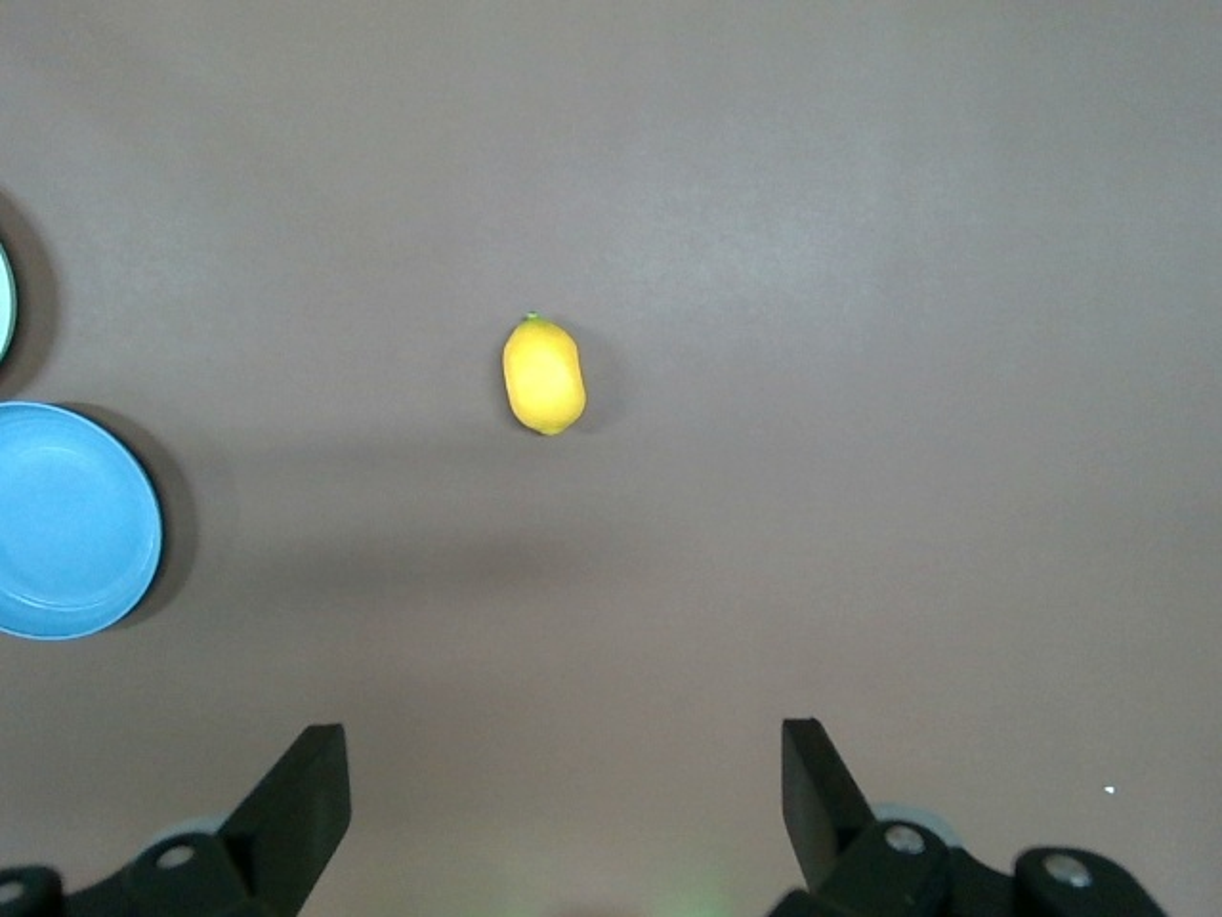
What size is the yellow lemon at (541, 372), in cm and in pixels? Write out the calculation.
Physical span ≈ 9.3 cm
Edges: (532, 313), (552, 434)
Span in the image = √((552 - 532)² + (434 - 313)²) = 123 px
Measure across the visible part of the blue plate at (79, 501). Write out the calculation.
Physical span ≈ 18.1 cm
Edges: (81, 417), (81, 635)
Span in the image = 635 - 417 = 218 px
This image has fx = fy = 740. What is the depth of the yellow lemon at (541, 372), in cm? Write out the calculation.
Distance = focal length × physical span / span in the image = 740 × 9.3 / 123 = 56.0 cm
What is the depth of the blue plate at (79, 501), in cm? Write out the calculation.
Distance = focal length × physical span / span in the image = 740 × 18.1 / 218 = 61.4 cm
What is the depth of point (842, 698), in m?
0.65
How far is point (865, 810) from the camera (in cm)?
11.6
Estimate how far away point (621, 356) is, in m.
0.60
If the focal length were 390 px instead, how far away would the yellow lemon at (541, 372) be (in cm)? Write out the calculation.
Distance = focal length × physical span / span in the image = 390 × 9.3 / 123 = 29.5 cm
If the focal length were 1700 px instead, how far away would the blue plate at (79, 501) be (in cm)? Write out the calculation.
Distance = focal length × physical span / span in the image = 1700 × 18.1 / 218 = 141.1 cm
